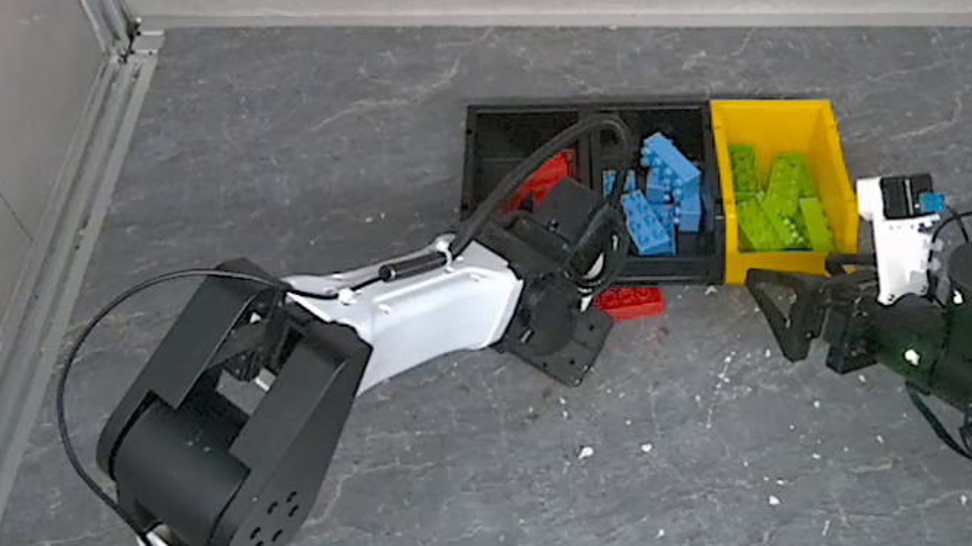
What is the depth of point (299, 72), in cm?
119.2
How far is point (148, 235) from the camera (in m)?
1.05
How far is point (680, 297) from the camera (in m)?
1.00
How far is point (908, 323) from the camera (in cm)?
74.9
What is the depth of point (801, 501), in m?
0.89
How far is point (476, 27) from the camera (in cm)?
122.6
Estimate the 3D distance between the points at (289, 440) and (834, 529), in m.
0.54
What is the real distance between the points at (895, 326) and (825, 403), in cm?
20.9
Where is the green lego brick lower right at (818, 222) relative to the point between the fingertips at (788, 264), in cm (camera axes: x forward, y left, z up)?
16.0, -6.0, 1.8
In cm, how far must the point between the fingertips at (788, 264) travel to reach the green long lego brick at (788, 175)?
20.9
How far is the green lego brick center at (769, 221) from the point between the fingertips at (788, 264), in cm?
17.7
